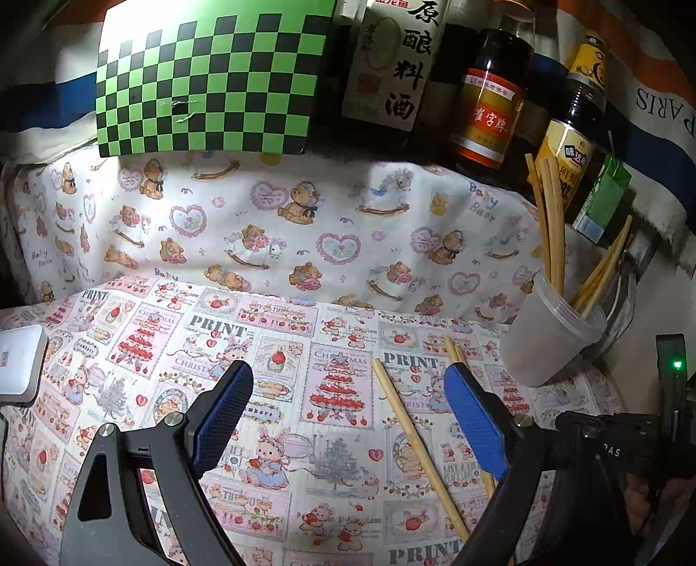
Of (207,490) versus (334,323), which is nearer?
(207,490)

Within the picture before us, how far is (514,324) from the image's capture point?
244 millimetres

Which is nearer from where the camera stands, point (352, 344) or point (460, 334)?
point (352, 344)

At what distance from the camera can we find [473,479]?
0.491 ft

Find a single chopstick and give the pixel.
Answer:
[413, 440]

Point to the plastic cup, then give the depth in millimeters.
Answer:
(548, 344), 194 millimeters

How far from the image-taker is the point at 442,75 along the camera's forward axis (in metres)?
0.17

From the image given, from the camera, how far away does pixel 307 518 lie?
0.386ft

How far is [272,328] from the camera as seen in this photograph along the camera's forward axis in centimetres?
22.8

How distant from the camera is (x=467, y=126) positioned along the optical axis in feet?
0.60

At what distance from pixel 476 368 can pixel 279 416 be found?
0.19 metres

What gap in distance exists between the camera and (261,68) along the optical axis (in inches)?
4.20

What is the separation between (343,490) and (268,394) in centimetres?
8.8

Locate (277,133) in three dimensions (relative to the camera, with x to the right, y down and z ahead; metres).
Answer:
(-0.042, -0.095, 0.138)

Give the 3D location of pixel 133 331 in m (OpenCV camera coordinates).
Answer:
(-0.193, 0.037, 0.183)

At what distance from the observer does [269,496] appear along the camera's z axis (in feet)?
0.41

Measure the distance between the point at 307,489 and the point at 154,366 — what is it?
0.486ft

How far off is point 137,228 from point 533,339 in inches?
15.53

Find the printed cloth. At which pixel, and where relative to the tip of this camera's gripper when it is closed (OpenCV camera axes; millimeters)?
[131,348], offset (-185, 15, 40)

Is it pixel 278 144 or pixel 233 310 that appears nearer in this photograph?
pixel 278 144
